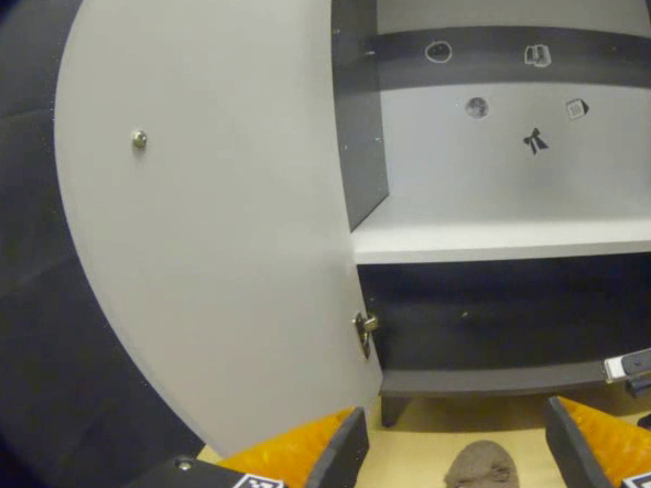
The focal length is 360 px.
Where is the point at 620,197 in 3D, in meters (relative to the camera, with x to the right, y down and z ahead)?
(0.413, -0.077, 0.367)

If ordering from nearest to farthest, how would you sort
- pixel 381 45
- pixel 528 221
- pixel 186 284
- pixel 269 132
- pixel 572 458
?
pixel 572 458
pixel 186 284
pixel 269 132
pixel 528 221
pixel 381 45

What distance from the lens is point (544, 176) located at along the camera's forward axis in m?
0.458

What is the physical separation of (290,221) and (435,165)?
34.6 cm

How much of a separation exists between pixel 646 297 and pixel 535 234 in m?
0.324

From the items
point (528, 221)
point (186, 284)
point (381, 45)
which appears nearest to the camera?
point (186, 284)

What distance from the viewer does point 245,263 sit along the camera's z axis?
0.210 m

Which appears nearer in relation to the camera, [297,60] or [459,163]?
[297,60]

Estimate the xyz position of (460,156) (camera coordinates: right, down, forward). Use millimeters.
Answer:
(203, -155, 498)

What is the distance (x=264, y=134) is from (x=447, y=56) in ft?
1.304

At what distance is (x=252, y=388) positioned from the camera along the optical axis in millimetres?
201

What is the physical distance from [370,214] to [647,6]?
63.3cm

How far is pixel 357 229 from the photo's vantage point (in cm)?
41.8

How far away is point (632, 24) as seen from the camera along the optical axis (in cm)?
29.3

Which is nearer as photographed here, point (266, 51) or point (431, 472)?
point (266, 51)

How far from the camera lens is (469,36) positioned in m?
0.425

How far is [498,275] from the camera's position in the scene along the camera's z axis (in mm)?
512

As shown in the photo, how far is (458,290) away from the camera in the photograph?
0.544 meters

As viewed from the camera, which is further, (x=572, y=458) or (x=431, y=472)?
(x=431, y=472)

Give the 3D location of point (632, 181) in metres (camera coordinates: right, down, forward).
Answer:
(0.486, -0.120, 0.399)

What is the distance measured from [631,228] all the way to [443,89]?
1.191 ft

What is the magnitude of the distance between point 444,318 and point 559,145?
361 millimetres

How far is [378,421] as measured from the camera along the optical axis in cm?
47.5
